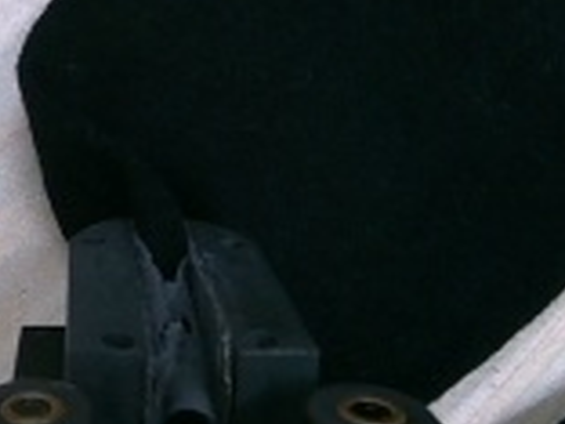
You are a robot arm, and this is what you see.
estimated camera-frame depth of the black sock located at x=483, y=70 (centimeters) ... 12.5
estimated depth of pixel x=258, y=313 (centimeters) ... 8.0
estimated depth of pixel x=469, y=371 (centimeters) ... 10.8
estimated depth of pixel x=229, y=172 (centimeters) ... 10.5
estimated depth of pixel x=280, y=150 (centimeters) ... 10.8
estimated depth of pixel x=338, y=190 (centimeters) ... 10.9
